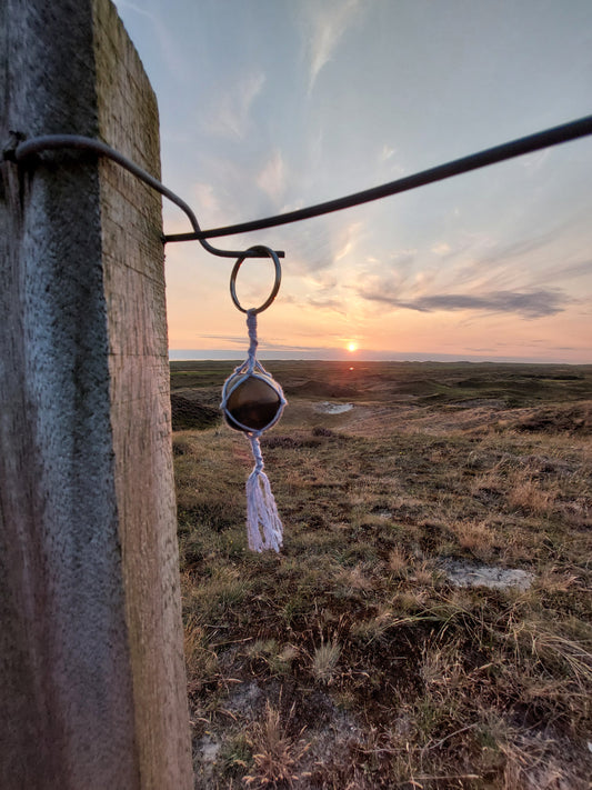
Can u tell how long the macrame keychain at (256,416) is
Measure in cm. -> About 13.9 centimeters, I think.
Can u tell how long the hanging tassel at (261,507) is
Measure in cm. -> About 5.7 centimeters, I think.
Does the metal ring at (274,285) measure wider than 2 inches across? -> no
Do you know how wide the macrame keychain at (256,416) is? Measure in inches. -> 1.0 inches wide.
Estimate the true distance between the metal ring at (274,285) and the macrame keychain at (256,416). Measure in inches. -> They're about 2.3 inches apart.
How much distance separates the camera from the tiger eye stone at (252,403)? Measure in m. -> The depth is 0.179 meters.
